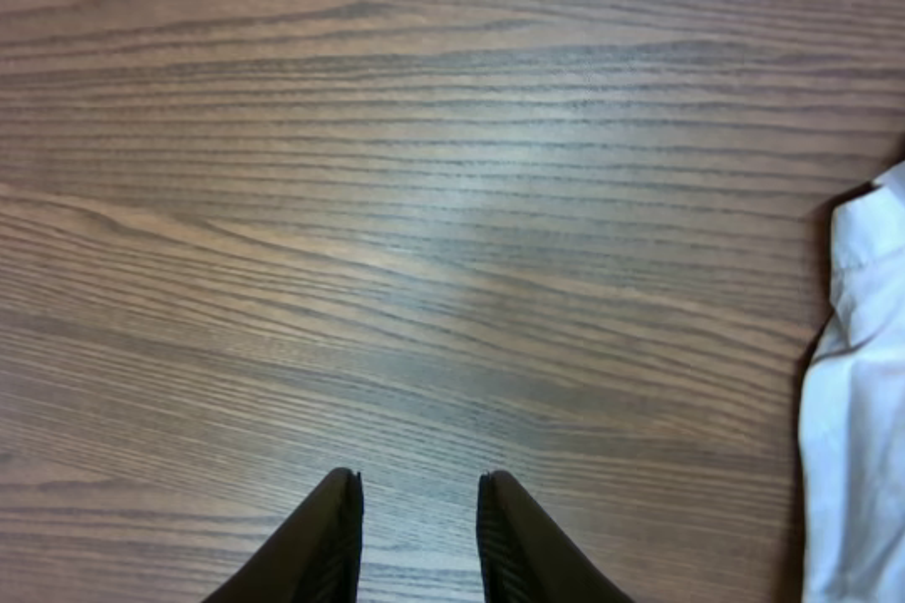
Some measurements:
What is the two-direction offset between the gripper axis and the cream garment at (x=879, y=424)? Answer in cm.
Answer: Right by 20.4 centimeters, down by 7.9 centimeters.
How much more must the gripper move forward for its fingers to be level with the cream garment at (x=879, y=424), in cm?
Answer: 12.4 centimeters.
